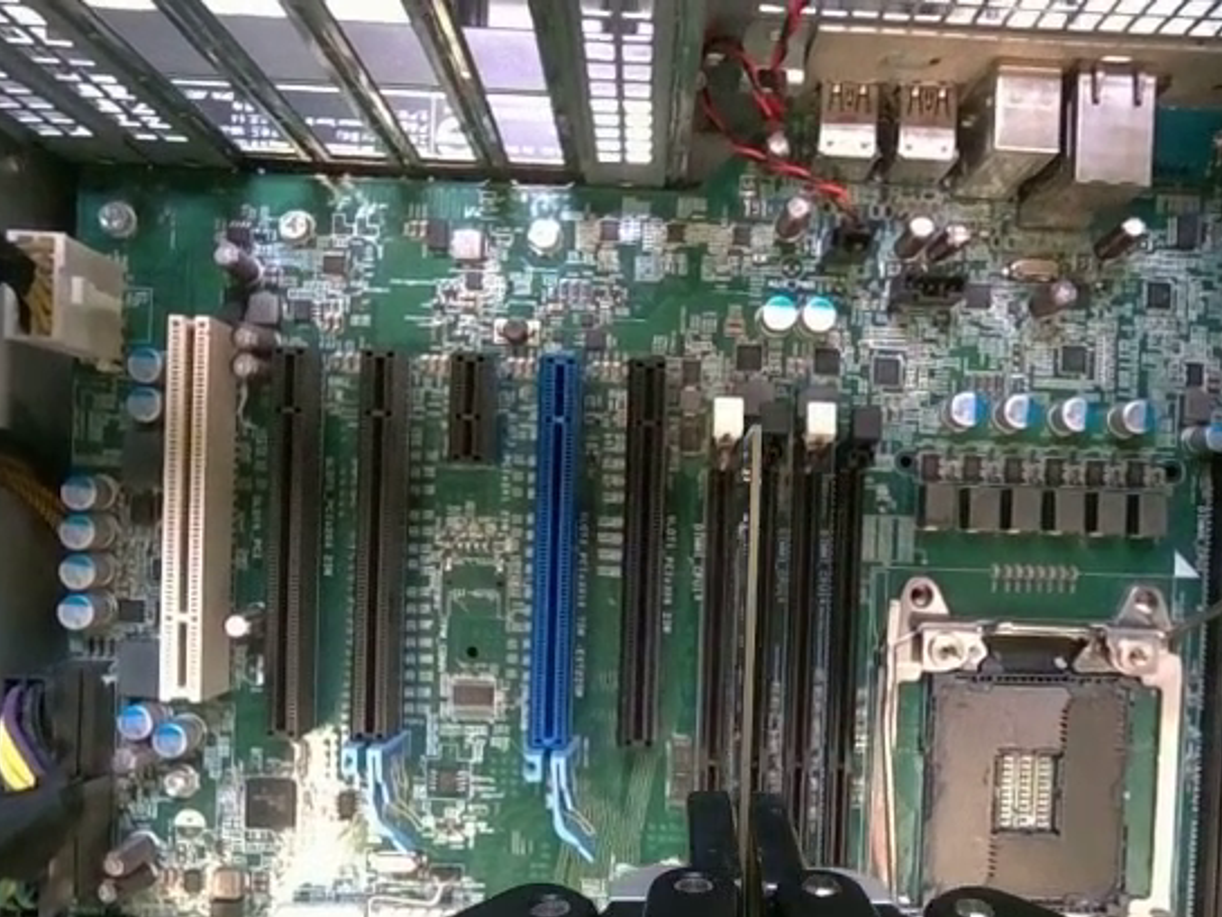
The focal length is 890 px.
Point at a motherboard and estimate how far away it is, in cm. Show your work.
Pixel: (540, 515)
Edge pixels: (70, 614), (1209, 552)
Span in the image = √((1209 - 70)² + (614 - 552)²) = 1141 px
Real span ≈ 27.1 cm
Depth = focal length × real span / span in the image = 890 × 27.1 / 1141 = 21.1 cm
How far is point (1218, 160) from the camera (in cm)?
21.1
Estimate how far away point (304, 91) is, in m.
0.172
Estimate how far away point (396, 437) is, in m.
0.205
